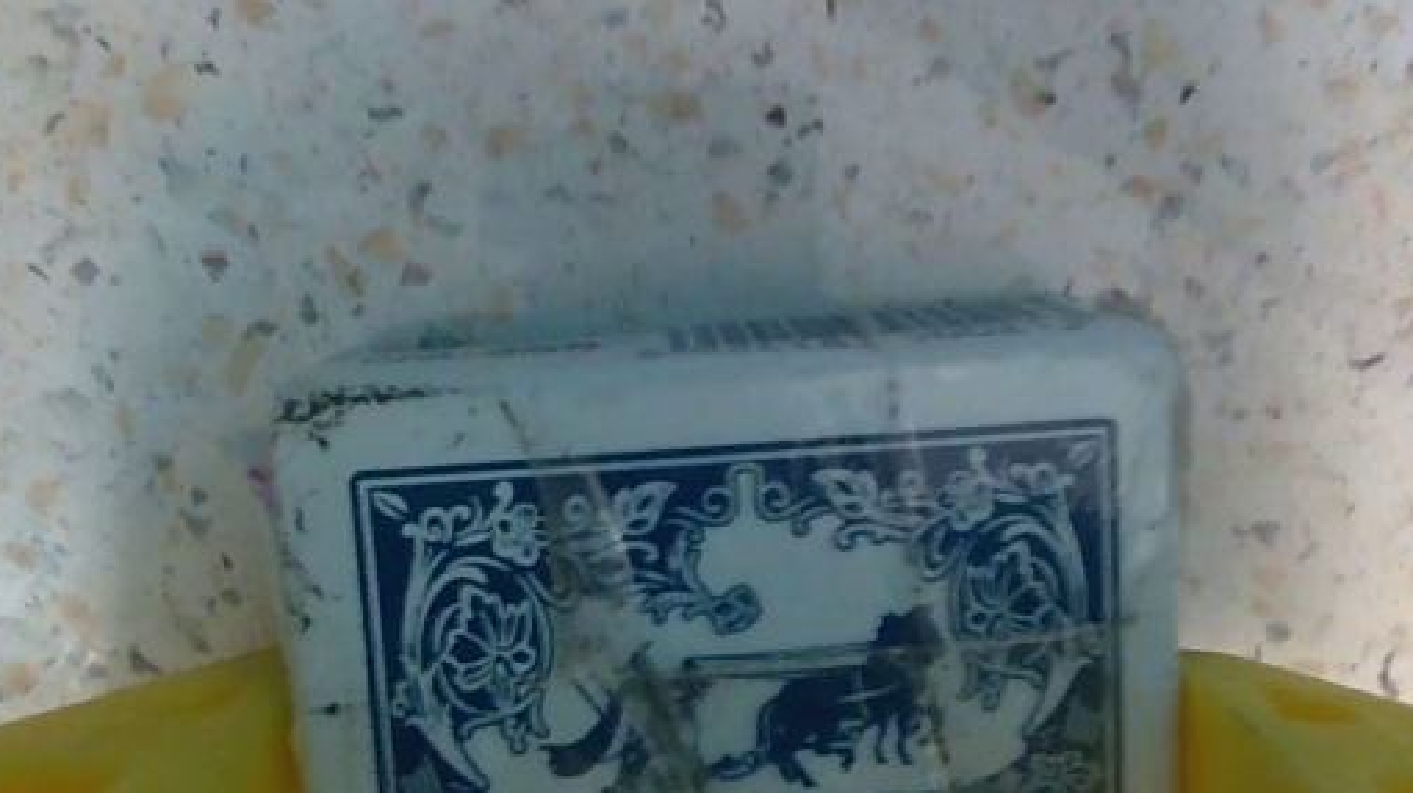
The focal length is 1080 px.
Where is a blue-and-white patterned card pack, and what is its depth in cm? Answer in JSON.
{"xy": [718, 647], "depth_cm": 7.7}
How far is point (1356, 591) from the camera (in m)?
0.101
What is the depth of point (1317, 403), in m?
0.099
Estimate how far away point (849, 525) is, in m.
0.077
